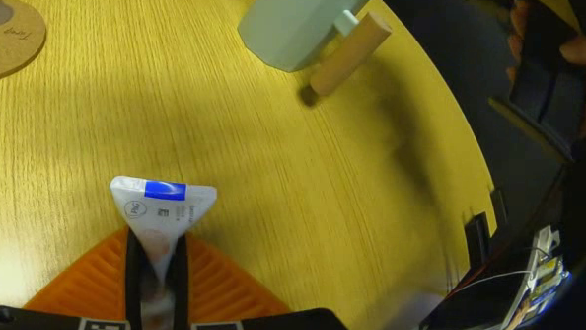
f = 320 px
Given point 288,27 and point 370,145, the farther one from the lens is point 370,145.
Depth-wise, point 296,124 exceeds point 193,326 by 0.177 meters.
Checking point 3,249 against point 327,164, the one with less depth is point 3,249.
